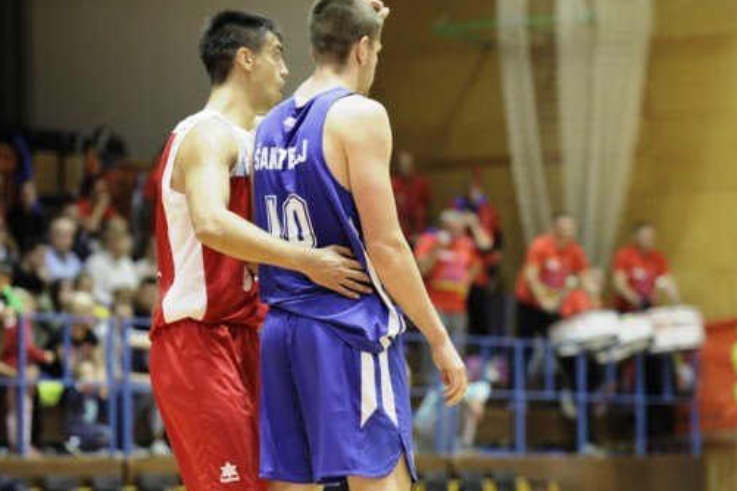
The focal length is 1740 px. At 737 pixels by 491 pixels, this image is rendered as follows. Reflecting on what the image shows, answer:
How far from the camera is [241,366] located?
5.74m

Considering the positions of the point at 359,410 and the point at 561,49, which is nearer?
the point at 359,410

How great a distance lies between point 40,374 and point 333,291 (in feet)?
28.5

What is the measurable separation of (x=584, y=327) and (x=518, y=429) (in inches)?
60.2

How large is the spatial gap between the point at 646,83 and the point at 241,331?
14515 millimetres

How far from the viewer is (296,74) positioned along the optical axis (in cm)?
2001

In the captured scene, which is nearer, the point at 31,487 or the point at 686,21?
the point at 31,487

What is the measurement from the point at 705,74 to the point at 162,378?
14.6 meters

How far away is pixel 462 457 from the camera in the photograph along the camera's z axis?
1532 cm

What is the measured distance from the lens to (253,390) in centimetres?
575

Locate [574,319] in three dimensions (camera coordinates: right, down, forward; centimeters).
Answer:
(202, 73, 1706)

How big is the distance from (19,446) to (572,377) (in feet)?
21.8

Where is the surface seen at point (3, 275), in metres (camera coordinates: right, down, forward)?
(-2.72, 0.22, 12.95)

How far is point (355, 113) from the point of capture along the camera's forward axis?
16.9 ft

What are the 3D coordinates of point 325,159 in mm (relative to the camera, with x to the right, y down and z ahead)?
(-128, -258, 5210)

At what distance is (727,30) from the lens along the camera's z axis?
1932 cm

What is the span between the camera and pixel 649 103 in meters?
19.7

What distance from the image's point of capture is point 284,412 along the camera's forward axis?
17.4ft

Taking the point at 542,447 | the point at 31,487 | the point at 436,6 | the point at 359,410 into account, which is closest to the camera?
the point at 359,410

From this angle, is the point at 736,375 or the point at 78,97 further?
the point at 78,97

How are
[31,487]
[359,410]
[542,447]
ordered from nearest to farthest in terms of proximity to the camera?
[359,410]
[31,487]
[542,447]

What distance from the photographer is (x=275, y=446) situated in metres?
5.30

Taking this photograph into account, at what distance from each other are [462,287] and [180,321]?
438 inches
